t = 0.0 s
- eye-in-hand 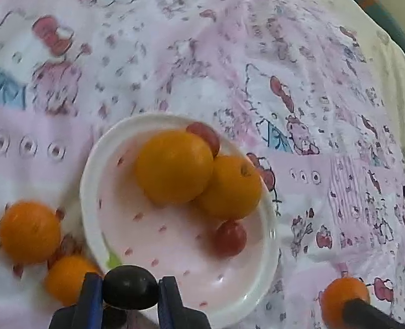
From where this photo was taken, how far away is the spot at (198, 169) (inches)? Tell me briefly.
Approximately 9.5 inches.
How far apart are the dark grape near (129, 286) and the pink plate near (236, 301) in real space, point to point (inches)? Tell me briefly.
It comes to 6.6 inches.
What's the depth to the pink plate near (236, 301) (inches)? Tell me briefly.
Roughly 9.7 inches from the viewpoint.
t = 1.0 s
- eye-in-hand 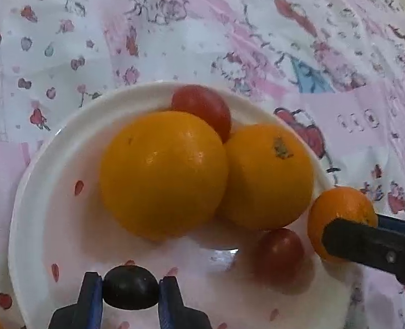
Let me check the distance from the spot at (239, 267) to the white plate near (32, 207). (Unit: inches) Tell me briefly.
About 4.8 inches, straight-line.
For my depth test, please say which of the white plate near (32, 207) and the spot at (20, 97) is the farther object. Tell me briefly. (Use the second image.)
The spot at (20, 97) is more distant.
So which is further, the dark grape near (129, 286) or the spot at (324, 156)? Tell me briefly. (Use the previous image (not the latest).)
The spot at (324, 156), by depth.
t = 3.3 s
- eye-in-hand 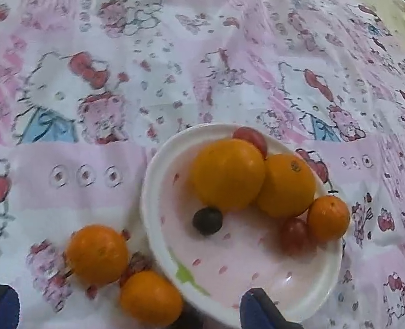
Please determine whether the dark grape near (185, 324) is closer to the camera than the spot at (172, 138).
yes
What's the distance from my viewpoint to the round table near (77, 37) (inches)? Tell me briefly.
13.0 inches.
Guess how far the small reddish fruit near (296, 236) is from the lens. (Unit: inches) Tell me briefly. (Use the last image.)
I'd say 10.4 inches.
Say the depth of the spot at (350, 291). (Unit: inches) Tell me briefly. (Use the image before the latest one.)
Roughly 6.6 inches.
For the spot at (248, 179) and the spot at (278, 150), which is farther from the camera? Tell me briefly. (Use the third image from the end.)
The farther one is the spot at (278, 150).
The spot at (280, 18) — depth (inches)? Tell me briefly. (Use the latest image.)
It's roughly 19.0 inches from the lens.
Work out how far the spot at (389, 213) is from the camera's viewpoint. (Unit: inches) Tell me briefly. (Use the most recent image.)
Roughly 13.9 inches.
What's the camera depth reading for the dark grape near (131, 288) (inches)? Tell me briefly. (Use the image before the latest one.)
The dark grape near (131, 288) sits about 4.1 inches away.
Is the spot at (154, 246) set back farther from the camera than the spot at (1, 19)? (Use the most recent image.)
no
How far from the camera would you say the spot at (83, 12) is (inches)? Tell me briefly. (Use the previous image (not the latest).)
About 7.4 inches.
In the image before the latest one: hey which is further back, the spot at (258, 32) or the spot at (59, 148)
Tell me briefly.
The spot at (258, 32) is deeper.
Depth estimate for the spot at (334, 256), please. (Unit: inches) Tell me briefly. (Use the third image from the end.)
Around 14.9 inches.
